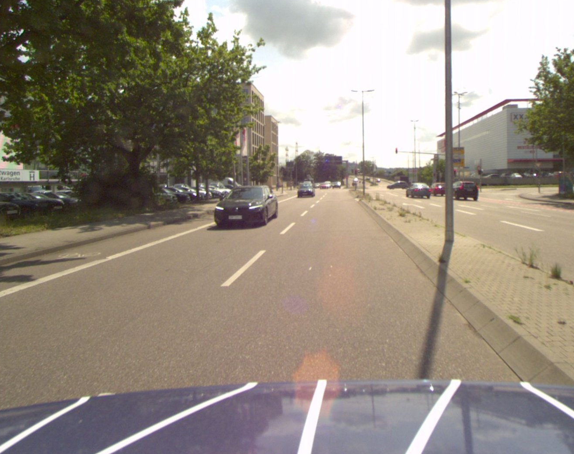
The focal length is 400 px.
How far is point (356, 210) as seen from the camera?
65.7 ft

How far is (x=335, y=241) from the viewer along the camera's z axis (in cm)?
1082

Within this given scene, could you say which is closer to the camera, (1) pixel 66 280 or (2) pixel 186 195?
(1) pixel 66 280

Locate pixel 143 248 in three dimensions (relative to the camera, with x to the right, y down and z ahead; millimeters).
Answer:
(-3791, 520, 11212)

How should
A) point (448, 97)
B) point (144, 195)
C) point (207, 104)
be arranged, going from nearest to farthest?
point (448, 97) → point (207, 104) → point (144, 195)

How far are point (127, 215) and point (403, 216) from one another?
1250 cm

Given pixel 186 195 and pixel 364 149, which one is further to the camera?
pixel 364 149

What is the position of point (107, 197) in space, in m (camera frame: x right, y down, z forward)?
(-9.46, -1.70, 22.09)

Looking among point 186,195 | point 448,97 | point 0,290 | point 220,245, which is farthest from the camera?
point 186,195

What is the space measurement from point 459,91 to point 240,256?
5488 cm

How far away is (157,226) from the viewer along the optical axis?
1593cm

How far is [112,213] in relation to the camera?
19.0m

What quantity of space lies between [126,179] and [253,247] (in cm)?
1449

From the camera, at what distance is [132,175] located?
2248 cm

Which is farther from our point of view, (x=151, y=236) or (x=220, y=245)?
(x=151, y=236)

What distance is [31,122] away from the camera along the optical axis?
12231mm

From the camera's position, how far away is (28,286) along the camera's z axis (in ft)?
24.5

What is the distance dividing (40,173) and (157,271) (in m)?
37.0

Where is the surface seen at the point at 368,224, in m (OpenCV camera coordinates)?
(2.99, -0.13, 14.16)

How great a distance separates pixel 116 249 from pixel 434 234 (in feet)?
27.9

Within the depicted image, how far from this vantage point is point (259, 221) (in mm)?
14125

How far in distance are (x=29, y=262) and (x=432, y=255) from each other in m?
8.85

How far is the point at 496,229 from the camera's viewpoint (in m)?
12.5
